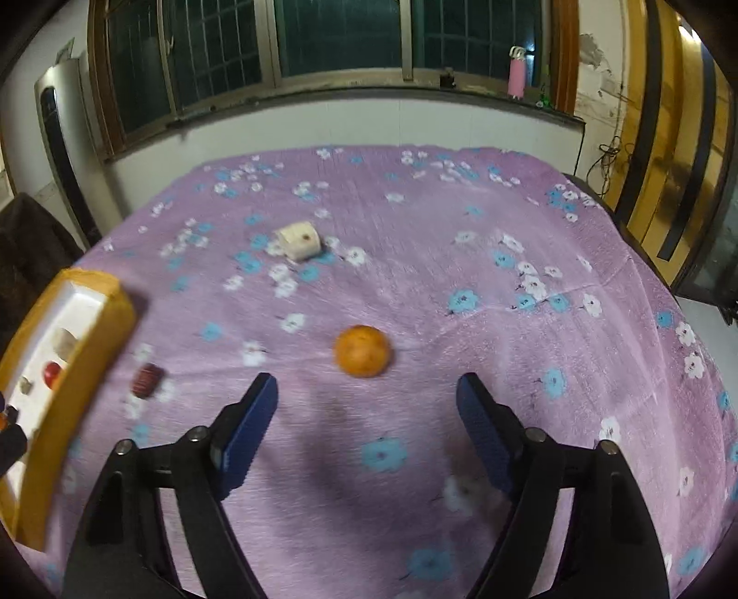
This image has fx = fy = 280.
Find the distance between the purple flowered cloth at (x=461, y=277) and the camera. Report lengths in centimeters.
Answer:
It's roughly 21.3 centimeters from the lens.
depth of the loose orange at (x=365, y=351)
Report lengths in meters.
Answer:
About 0.153 meters.
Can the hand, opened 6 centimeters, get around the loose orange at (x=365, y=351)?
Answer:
yep
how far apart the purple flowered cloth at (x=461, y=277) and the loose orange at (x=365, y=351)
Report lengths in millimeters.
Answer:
Looks like 107 millimeters.
